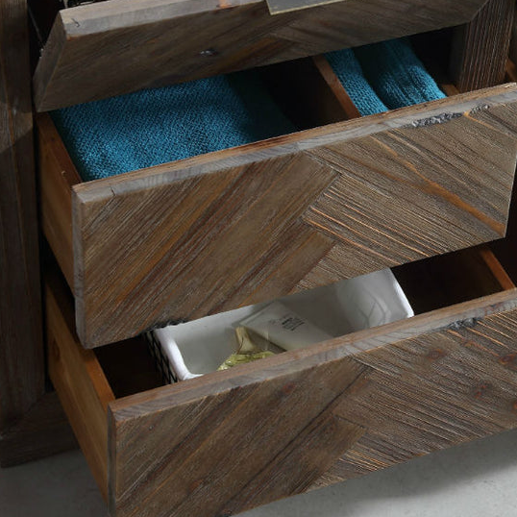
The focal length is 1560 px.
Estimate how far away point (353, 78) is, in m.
1.412
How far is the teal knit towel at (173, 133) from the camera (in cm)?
135.9
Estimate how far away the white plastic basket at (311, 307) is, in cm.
150.3
